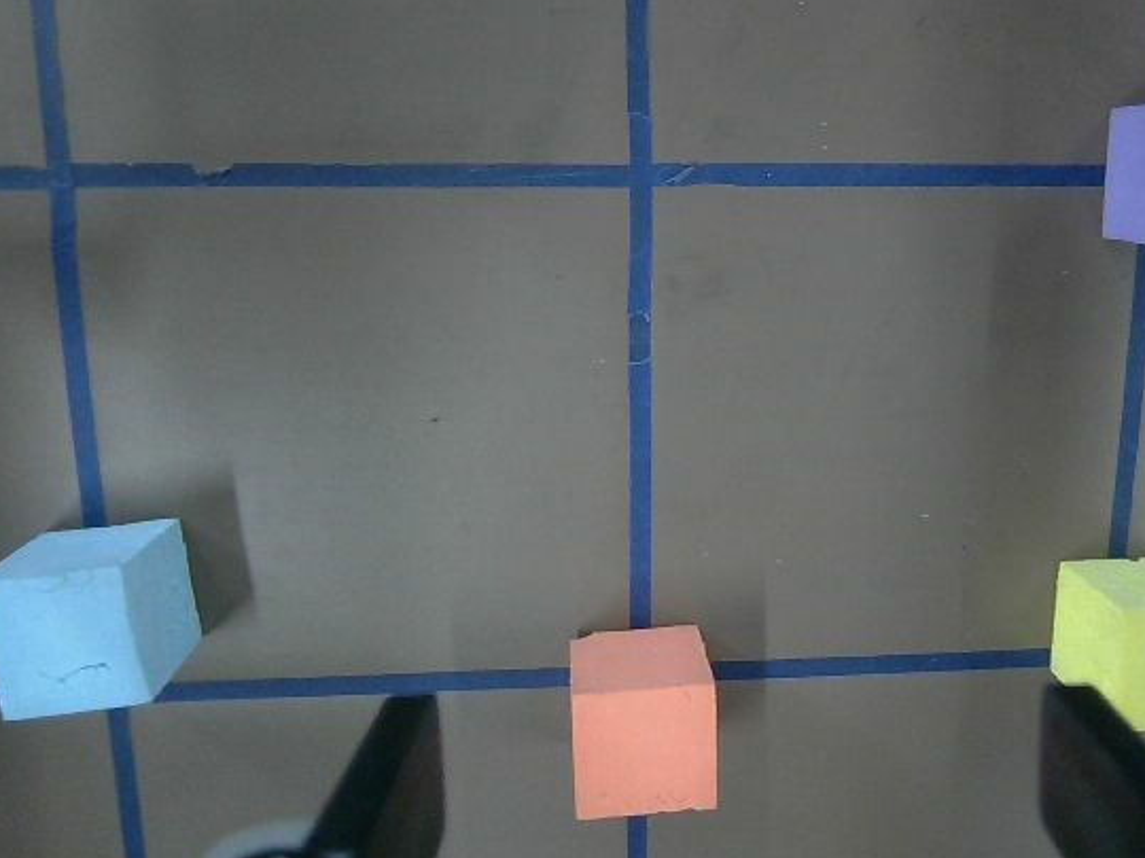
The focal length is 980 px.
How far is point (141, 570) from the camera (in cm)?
40.5
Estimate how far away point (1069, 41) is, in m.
0.439
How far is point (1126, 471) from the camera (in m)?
0.481
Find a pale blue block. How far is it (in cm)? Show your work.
Pixel: (90, 611)
Edges: (78, 531), (100, 707)
Apparent span = sqrt((100 - 78)^2 + (707 - 531)^2) = 177 px
Actual span: about 7.6 cm
Distance from the camera = focal length * actual span / apparent span = 980 * 7.6 / 177 = 42.1 cm
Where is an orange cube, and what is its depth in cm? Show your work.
Pixel: (645, 721)
Edges: (640, 629), (648, 811)
Apparent span = sqrt((648 - 640)^2 + (811 - 629)^2) = 182 px
Actual span: about 7.8 cm
Distance from the camera = focal length * actual span / apparent span = 980 * 7.8 / 182 = 42.0 cm
